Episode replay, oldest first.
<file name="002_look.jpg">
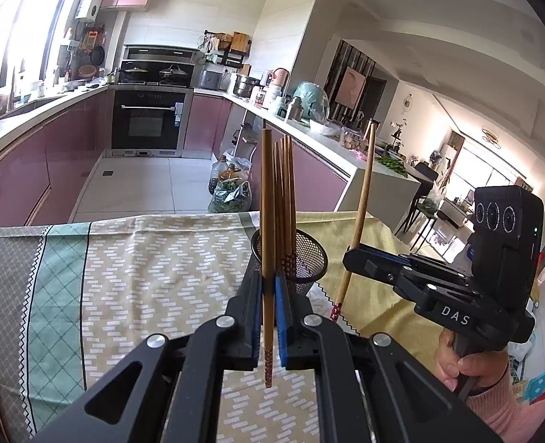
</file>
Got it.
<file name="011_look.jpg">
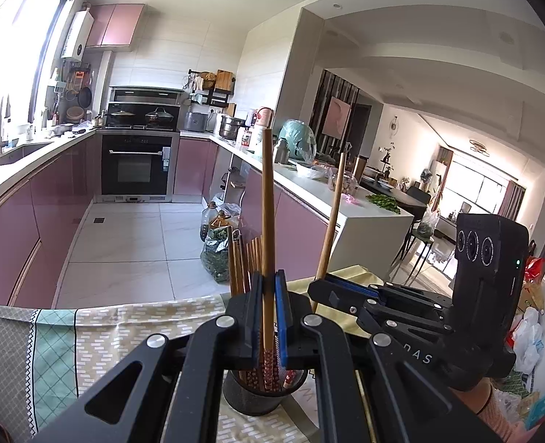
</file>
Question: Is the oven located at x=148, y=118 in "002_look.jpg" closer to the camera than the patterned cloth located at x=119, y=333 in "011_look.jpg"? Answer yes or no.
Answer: no

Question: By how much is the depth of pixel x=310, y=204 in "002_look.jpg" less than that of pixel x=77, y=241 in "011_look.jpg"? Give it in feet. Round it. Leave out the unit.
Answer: 1

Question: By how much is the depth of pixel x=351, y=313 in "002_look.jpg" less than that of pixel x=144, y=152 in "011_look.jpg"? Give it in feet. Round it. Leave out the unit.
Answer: 5

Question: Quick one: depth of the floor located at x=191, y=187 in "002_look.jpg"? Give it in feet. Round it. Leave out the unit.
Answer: 6

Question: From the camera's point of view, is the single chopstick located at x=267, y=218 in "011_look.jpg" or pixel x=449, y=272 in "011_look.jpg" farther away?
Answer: pixel x=449, y=272 in "011_look.jpg"

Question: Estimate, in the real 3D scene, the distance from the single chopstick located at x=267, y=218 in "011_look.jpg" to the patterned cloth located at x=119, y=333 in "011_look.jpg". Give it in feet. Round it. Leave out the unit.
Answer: 1

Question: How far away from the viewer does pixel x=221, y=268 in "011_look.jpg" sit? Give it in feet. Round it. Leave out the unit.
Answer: 5

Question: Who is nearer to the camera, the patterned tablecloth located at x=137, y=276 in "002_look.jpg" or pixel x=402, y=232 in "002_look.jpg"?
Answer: patterned tablecloth located at x=137, y=276 in "002_look.jpg"

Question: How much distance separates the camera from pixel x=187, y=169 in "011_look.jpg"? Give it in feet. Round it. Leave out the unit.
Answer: 7

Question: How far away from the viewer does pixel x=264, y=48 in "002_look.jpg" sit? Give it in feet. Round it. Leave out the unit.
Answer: 6

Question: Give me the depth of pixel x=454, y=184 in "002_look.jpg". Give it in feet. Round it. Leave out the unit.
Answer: 16

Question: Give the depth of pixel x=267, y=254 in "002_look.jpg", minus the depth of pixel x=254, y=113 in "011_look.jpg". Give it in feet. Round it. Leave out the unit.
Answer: -6

